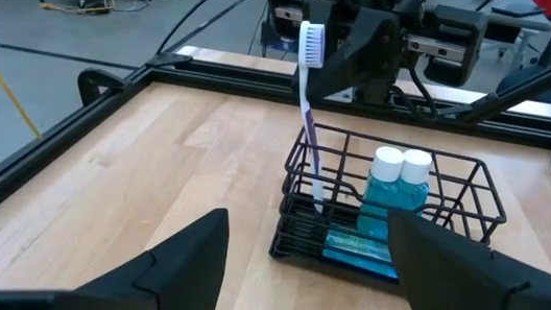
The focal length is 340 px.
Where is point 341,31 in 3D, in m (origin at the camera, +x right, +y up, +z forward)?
(0.054, 0.100, 0.275)

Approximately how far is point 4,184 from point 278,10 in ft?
1.03

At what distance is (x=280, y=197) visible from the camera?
1.191 feet

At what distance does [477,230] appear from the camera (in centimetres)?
34.7

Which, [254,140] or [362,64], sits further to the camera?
[254,140]

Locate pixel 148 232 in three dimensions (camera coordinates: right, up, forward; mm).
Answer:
(-118, -72, 312)

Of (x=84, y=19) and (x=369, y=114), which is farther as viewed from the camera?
(x=84, y=19)

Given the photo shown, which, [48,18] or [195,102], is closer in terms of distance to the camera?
[195,102]

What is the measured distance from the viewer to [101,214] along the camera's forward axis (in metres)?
0.32

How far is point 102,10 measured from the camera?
377.2 centimetres

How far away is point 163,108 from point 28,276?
0.28 meters

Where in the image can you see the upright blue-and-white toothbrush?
(308, 115)

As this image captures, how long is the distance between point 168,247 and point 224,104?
0.46 metres

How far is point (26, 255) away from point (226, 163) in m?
0.21

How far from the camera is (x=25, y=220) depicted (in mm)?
311

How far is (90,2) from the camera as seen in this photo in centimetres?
377.0

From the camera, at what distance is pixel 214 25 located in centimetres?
362.3

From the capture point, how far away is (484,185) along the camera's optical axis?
409 millimetres
